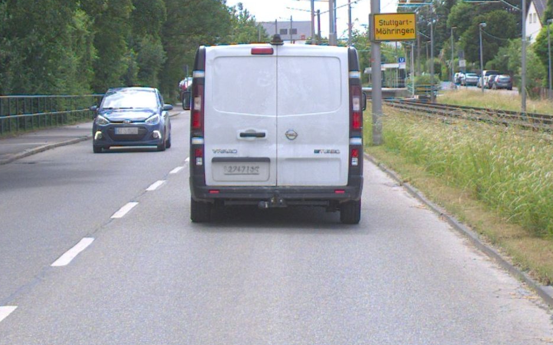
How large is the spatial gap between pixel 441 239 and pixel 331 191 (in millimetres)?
1218

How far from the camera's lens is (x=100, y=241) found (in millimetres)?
19519

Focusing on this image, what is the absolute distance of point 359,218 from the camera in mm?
21181

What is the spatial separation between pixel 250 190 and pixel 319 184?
71 centimetres

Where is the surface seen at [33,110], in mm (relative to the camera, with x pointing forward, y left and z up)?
(64535, 7738, 1959)

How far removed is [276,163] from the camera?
67.2 ft

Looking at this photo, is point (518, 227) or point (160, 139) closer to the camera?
point (518, 227)

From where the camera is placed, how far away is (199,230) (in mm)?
21086

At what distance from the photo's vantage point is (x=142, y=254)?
18.1m

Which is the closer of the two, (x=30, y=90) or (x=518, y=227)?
(x=518, y=227)

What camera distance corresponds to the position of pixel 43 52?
6898cm

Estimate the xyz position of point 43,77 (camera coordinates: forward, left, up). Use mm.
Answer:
(66772, 7685, 3126)

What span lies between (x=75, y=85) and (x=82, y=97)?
180 centimetres

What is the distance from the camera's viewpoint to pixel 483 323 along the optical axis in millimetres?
13254

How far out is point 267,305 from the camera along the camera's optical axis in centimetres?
1415

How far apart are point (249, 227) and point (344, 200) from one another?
1.46m

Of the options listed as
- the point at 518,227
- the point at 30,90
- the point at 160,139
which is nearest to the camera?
the point at 518,227

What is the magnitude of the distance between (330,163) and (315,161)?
0.50 feet

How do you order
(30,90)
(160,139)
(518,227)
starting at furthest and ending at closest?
(30,90) → (160,139) → (518,227)

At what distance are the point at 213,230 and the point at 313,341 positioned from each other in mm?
8968

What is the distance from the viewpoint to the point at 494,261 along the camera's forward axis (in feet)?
59.6

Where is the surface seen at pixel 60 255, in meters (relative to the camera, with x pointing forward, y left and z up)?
(18.06, 1.93, -0.73)
